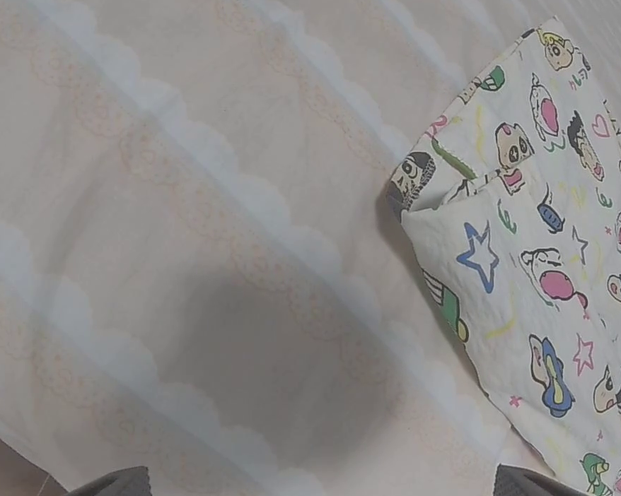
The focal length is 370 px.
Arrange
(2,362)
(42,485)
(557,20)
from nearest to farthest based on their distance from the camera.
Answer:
(2,362), (557,20), (42,485)

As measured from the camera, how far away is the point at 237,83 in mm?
151

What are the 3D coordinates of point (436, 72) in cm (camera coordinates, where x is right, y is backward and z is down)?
(7.4, -20.5, -10.7)

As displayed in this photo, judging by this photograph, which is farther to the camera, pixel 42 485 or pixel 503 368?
pixel 42 485

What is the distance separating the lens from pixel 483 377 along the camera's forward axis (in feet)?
0.528

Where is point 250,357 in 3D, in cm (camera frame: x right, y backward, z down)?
(-2.3, -13.1, 4.0)

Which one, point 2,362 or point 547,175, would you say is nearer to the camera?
point 2,362

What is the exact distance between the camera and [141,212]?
126 mm

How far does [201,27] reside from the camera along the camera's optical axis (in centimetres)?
14.9

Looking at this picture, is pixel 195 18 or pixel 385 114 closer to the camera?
pixel 195 18

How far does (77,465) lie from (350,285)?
13.1 cm

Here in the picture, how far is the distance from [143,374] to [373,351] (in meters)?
0.092

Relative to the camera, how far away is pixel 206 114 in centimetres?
14.2

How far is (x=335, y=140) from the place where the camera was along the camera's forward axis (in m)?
0.166

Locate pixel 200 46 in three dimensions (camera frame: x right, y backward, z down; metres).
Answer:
(-0.047, -0.148, -0.088)

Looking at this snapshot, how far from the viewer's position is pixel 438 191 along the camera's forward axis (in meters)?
0.185

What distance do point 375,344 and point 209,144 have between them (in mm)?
107

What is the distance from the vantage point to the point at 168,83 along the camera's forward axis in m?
0.138

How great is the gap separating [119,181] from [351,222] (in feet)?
0.308

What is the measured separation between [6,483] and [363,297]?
1.920ft

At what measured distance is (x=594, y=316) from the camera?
19.7cm

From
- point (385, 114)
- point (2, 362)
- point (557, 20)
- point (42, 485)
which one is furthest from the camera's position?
point (42, 485)

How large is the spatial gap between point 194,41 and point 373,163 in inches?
3.81
